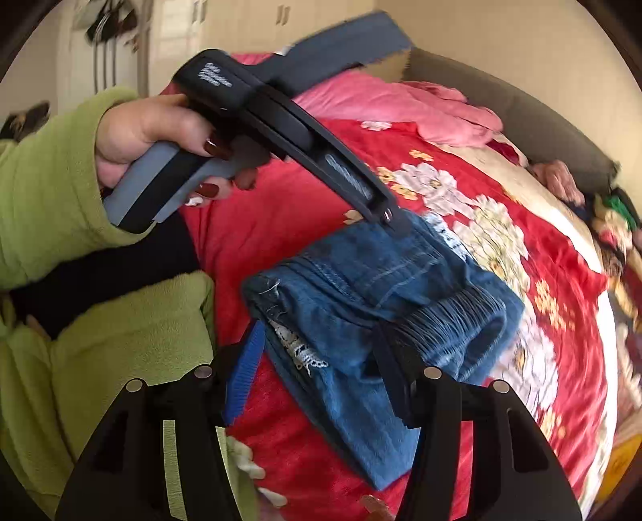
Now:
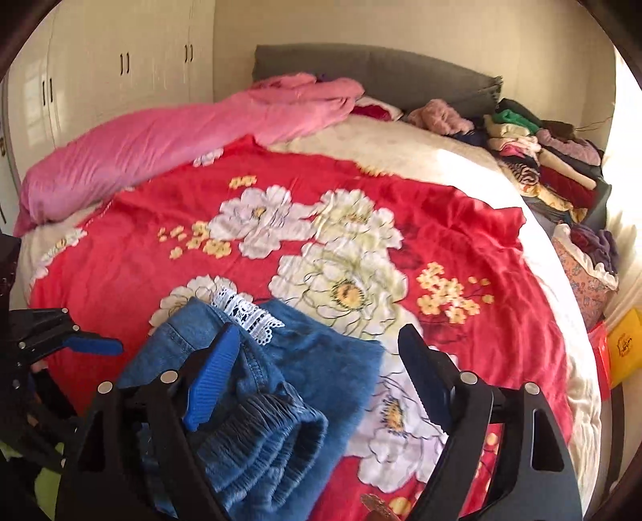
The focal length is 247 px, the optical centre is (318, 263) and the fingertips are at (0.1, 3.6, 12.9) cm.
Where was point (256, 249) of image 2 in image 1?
[437, 206]
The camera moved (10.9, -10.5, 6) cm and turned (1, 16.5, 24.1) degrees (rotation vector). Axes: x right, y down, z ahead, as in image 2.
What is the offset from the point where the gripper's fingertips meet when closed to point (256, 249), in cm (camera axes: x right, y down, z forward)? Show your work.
Same point in image 1: (437, 206)
Lens distortion: too large to triangulate
Depth: about 30.8 cm
Right of the camera: about -8.0 cm
Down from the camera: about -1.9 cm
Offset = (right, down, depth) - fingertips = (-8.0, -1.9, 30.8) - (0.1, 3.6, 12.9) = (-8.1, -5.5, 17.9) cm
Is that point where the fingertips would close? no
